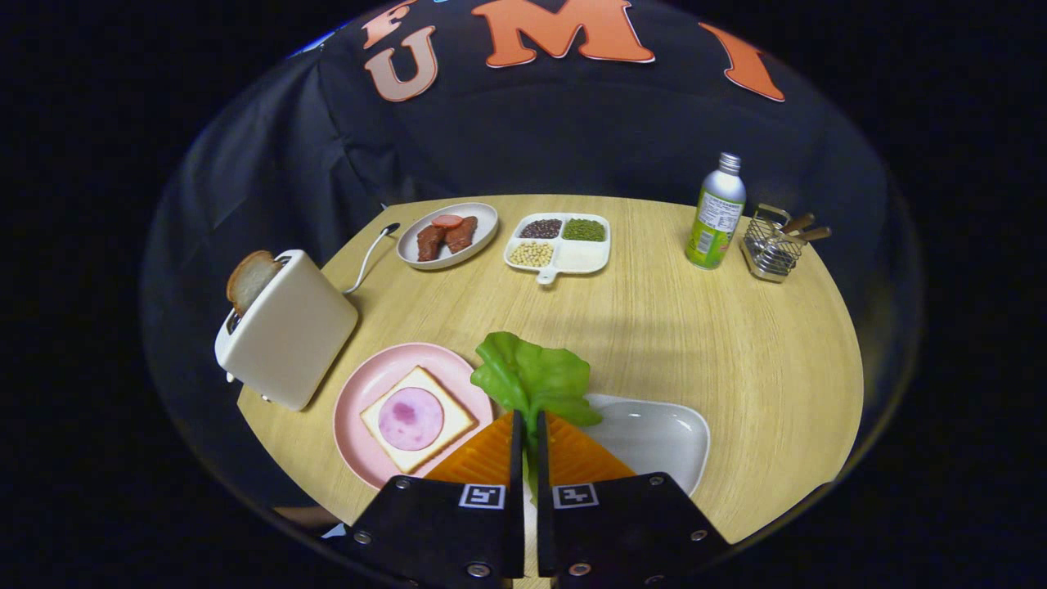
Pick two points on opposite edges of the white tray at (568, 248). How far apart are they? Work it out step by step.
Real size ≈ 16.4 cm
Opposite edges: (505, 248), (609, 248)
Apparent size = 609 - 505 = 104 px
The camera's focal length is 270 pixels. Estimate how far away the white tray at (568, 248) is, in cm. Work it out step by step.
Depth = focal length × real size / apparent size = 270 × 16.4 / 104 = 42.6 cm
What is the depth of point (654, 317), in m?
0.303
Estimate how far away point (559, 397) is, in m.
0.155
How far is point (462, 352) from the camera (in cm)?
31.3
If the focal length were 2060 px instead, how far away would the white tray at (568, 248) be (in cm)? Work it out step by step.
Depth = focal length × real size / apparent size = 2060 × 16.4 / 104 = 324.8 cm
